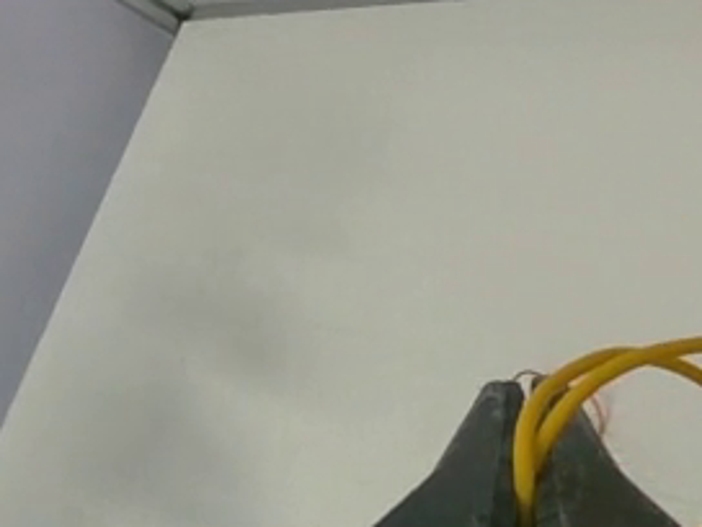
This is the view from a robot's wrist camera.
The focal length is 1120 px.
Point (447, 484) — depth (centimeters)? Point (447, 484) appears at a camera distance of 10.3 centimeters.
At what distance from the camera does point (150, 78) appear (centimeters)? Seen from the camera, point (150, 78) lies at a depth of 123.1 centimeters.
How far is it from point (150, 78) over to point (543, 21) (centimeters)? The segment joining point (150, 78) and point (543, 21) has a length of 58.9 centimeters.
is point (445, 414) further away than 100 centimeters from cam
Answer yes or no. No.
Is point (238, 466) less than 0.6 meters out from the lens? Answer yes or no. No.
